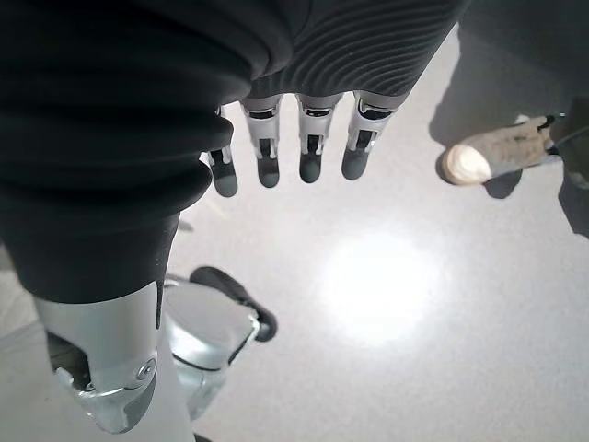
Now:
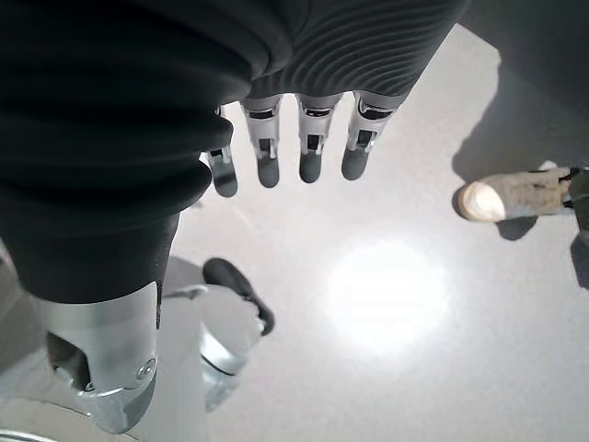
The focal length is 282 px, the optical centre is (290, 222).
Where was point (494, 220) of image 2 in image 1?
[481, 180]
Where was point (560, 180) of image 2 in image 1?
[538, 128]
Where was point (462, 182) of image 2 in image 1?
[443, 148]
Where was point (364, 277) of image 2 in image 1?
[363, 261]
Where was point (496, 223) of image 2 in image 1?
[483, 183]
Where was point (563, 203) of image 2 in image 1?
[547, 150]
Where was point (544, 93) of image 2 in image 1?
[505, 50]
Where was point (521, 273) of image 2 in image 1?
[517, 230]
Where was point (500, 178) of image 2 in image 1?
[479, 137]
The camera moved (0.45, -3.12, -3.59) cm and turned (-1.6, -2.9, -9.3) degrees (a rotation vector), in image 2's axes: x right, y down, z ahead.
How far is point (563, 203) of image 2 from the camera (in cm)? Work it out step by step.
Same point in image 1: (547, 150)
Lens distortion: small
With the camera's turn undone = (547, 150) rotated by (1.6, 2.9, 9.3) degrees = (586, 184)
Disparity in x = 586 - 563 = 23 px
Pixels from centre = 586 - 290 = 296 px
Depth = (focal length * move right - pixels from centre * move ahead) / disparity = (282 * 0.45 - 296 * (-3.59)) / 23 = (126.9 - (-1062.64)) / 23 = 1189.54 / 23 = 51.7 cm
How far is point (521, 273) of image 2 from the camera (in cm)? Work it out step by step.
Same point in image 1: (517, 230)
Lens distortion: small
With the camera's turn undone = (517, 230) rotated by (1.6, 2.9, 9.3) degrees = (537, 262)
Disparity in x = 537 - 521 = 16 px
Pixels from centre = 537 - 290 = 247 px
Depth = (focal length * move right - pixels from centre * move ahead) / disparity = (282 * 0.45 - 247 * (-3.59)) / 16 = (126.9 - (-886.73)) / 16 = 1013.63 / 16 = 63.4 cm
